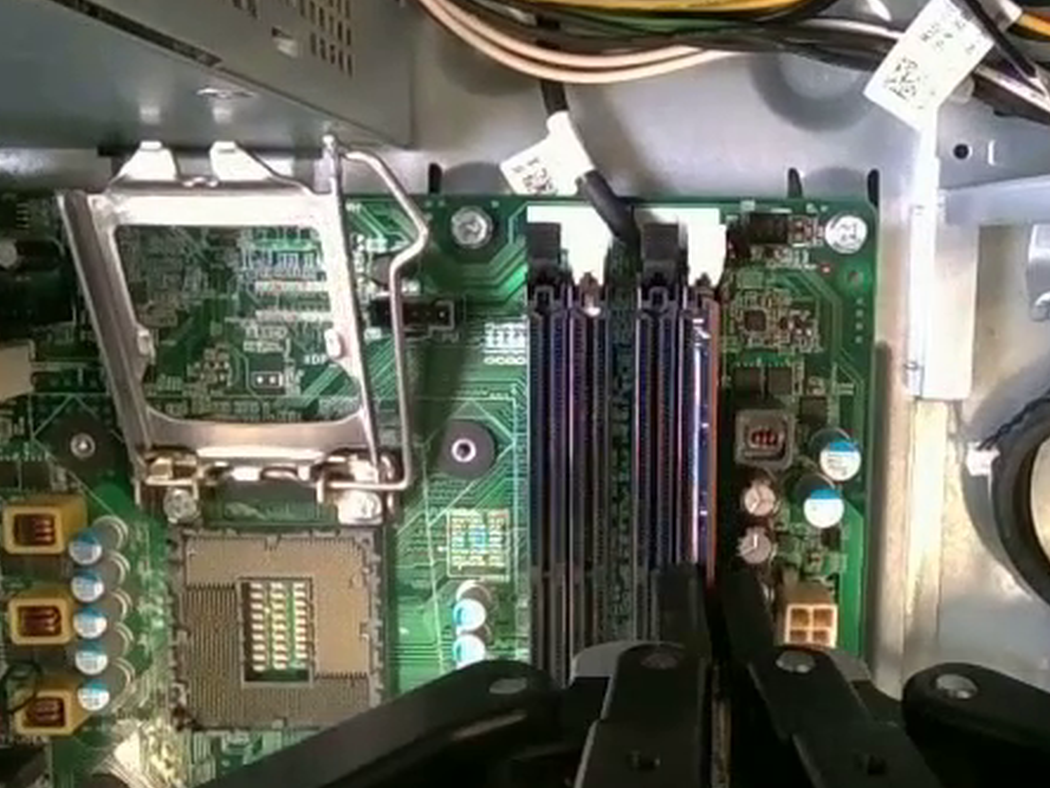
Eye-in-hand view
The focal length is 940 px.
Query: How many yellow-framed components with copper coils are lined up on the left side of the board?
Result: There are three yellow-framed components with copper coils.
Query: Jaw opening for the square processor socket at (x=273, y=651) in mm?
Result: Best guess: 38 mm.
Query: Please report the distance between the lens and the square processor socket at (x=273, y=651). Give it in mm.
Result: The camera is 188 mm from the square processor socket at (x=273, y=651).
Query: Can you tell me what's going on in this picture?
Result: A black gripper reaches over a green computer motherboard inside a metal case, near the memory slots, with the empty processor socket's metal frame flipped open.
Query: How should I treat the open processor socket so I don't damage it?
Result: Avoid touching the fine contacts inside it, and hold any processor by its edges when lowering it straight in.
